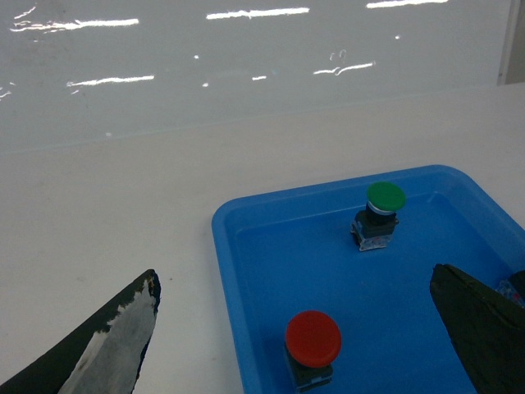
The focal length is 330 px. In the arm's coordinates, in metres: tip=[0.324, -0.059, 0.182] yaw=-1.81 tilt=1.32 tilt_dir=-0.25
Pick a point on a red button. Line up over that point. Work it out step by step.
Red button: at (312, 343)
Going straight down, the gripper lands: below the image
Error right in the image ≈ 0.021 m
Error up in the image ≈ 0.036 m
Image right, in the arm's axes = (cos(yaw), sin(yaw)) = (cos(-1.81), sin(-1.81)) = (-0.237, -0.972)
Image up, in the arm's axes = (-sin(yaw), cos(yaw)) = (0.972, -0.237)
Move = error right × image right + error up × image up = 0.021 × (-0.237, -0.972) + 0.036 × (0.972, -0.237) = (0.030, -0.029) m
New position = tip + move = (0.324, -0.059) + (0.030, -0.029) = (0.354, -0.088) m
Distance to move = √(0.030² + (-0.029)²) = 0.042 m
Lined up to begin with (within 0.02 m)? 0.042 ≥ 0.02, so no
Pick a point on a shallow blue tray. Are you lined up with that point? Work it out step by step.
Shallow blue tray: at (247, 272)
Going straight down, the gripper lands: below the image
Error right in the image ≈ -0.027 m
Error up in the image ≈ 0.139 m
Image right, in the arm's axes = (cos(yaw), sin(yaw)) = (cos(-1.81), sin(-1.81)) = (-0.237, -0.972)
Image up, in the arm's axes = (-sin(yaw), cos(yaw)) = (0.972, -0.237)
Move = error right × image right + error up × image up = -0.027 × (-0.237, -0.972) + 0.139 × (0.972, -0.237) = (0.142, -0.007) m
New position = tip + move = (0.324, -0.059) + (0.142, -0.007) = (0.466, -0.066) m
Distance to move = √(0.142² + (-0.007)²) = 0.142 m
Lined up (within 0.02 m)? 0.142 ≥ 0.02, so no
